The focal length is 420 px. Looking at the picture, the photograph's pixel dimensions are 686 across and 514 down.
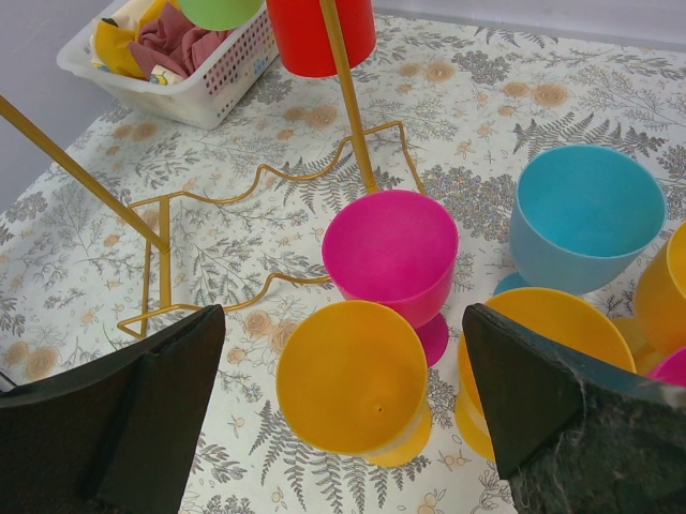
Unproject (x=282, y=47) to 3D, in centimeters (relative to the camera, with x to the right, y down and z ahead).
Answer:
(-5.1, -16.8, 32.7)

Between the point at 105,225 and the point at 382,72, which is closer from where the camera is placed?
the point at 105,225

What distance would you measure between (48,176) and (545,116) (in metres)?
0.701

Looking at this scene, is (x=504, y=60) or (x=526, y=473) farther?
(x=504, y=60)

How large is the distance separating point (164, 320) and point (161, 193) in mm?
192

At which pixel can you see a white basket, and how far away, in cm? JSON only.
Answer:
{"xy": [176, 64], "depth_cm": 52.4}

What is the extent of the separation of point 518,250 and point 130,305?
41.9 cm

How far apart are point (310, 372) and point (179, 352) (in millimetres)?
158

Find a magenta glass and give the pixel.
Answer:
(391, 255)

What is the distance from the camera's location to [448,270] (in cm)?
24.4

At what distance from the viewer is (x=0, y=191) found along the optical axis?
2.101ft

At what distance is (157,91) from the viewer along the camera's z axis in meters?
0.503

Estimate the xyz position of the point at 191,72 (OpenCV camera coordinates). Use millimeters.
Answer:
(-199, -242, 531)

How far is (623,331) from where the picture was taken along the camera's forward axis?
1.185 feet

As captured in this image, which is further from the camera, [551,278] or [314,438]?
[551,278]

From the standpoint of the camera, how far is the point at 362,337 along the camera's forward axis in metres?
0.273

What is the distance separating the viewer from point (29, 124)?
0.293m

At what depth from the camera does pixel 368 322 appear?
259 millimetres

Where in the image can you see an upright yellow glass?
[354,374]

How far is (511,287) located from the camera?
0.399 meters
